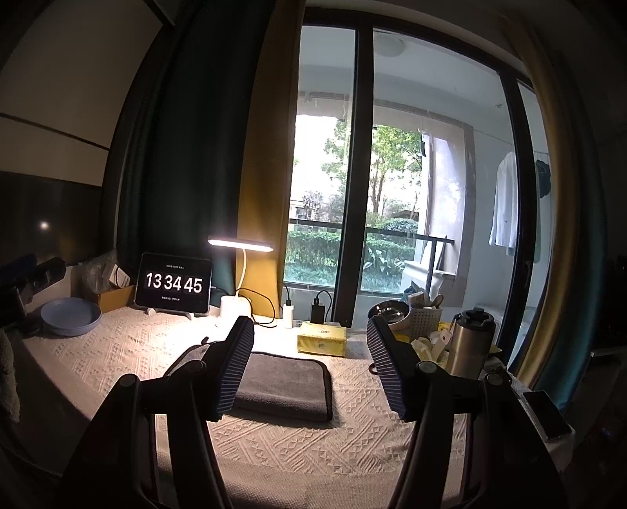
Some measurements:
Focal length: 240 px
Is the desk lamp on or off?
Switched on
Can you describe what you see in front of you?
I see my two gripper fingers over a cloth-covered table with various household items on it, in front of a large window looking out past a balcony to greenery.
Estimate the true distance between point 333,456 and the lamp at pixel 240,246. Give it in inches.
18.8 inches
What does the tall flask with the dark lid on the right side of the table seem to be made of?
Its body seems to be made of shiny metal.
